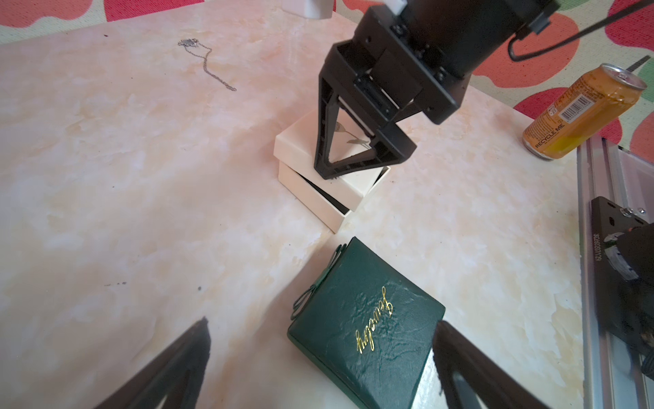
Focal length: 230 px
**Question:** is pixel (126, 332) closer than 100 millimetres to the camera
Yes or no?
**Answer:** No.

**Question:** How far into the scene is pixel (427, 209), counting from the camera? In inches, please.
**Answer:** 10.5

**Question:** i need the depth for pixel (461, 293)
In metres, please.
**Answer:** 0.220

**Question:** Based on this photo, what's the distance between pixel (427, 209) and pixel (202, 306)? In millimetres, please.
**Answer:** 242

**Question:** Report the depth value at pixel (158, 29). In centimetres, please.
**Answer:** 36.6

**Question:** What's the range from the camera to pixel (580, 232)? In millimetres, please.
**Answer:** 295

